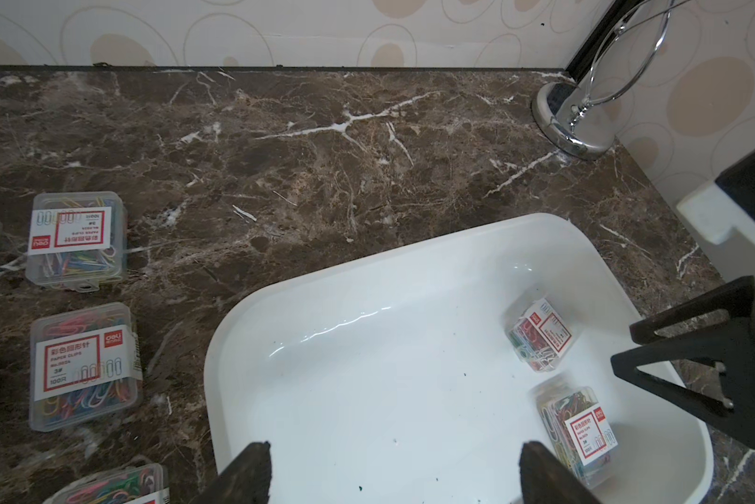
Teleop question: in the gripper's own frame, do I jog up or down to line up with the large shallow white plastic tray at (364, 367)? down
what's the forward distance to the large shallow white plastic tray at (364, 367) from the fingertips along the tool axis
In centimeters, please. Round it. 15 cm
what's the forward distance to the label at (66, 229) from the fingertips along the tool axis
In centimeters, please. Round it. 16 cm
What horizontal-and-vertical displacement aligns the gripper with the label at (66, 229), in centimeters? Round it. left 24 cm, then up 1 cm
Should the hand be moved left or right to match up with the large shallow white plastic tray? left
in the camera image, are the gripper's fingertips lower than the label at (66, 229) yes
